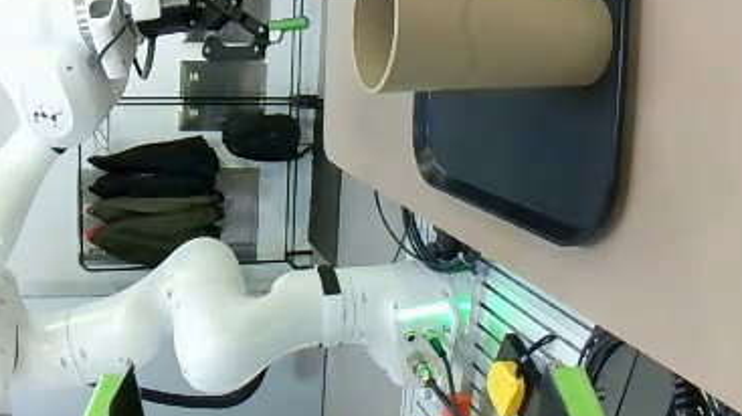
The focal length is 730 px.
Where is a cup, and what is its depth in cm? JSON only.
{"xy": [437, 27], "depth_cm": 40.8}
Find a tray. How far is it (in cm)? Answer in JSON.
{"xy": [528, 154], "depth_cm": 56.4}
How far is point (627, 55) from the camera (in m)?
0.439
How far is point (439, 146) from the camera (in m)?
0.730
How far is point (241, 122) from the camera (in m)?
3.938
